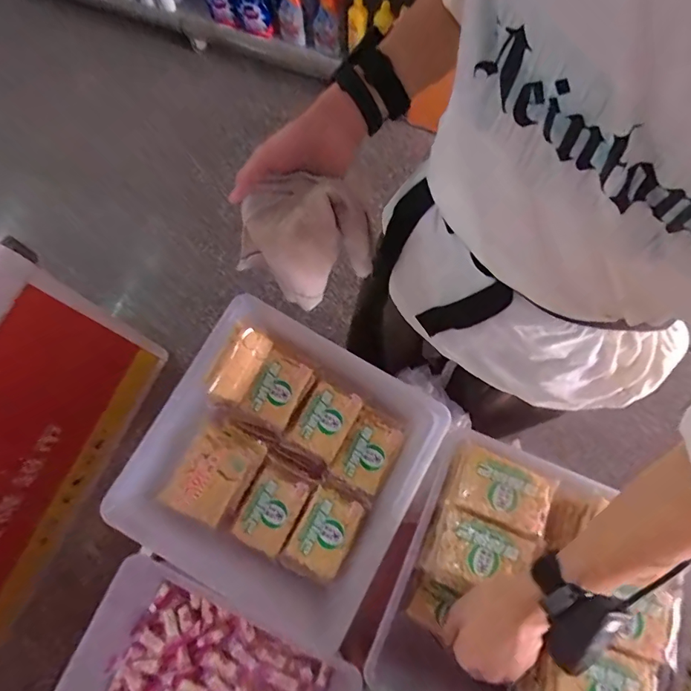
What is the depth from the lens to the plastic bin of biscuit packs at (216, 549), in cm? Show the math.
Edge pixels: (346, 352), (211, 589)
True size parallel to the image plane ≈ 33.9 cm
Apparent size = √((346 - 211)² + (589 - 352)²) = 273 px
Focal length ≈ 440 px
Distance = focal length × true size / apparent size = 440 × 33.9 / 273 = 54.6 cm
